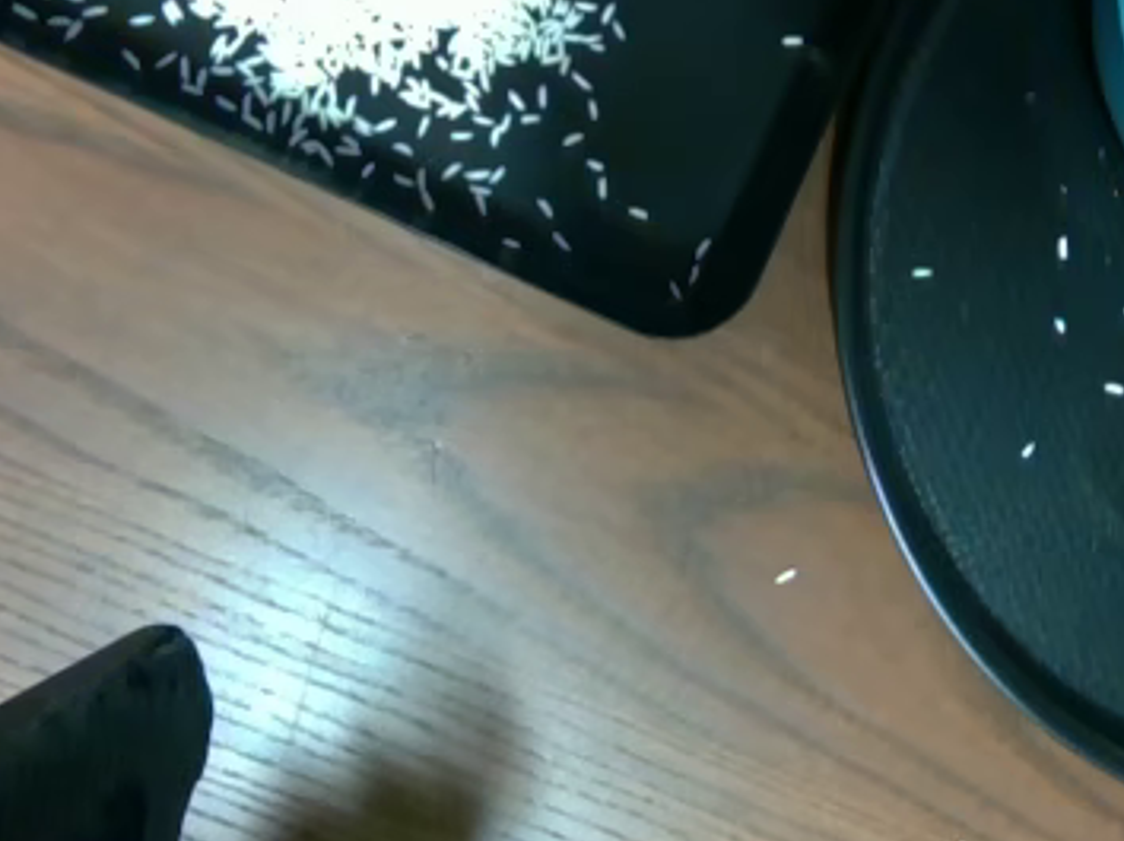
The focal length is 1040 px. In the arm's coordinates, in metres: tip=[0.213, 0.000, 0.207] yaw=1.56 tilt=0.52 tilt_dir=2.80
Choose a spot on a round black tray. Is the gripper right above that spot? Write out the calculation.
Round black tray: pixel (1090, 506)
Going straight down, the gripper lands at: (558, 445)
Gap right in the picture ≈ 0.170 m
Gap up in the picture ≈ -0.020 m
Picture right, in the arm's axes = (cos(yaw), sin(yaw)) = (cos(1.56), sin(1.56)) = (0.011, 1.000)
Picture up, in the arm's axes = (-sin(yaw), cos(yaw)) = (-1.000, 0.011)
Move = gap right · picture right + gap up · picture up = 0.170 · (0.011, 1.000) + (-0.020) · (-1.000, 0.011) = (0.022, 0.170) m
New position = tip + move = (0.213, 0.000) + (0.022, 0.170) = (0.235, 0.170) m
Length of the move = √(0.022² + 0.170²) = 0.171 m
Lined up (within 0.02 m)? 0.171 ≥ 0.02, so no
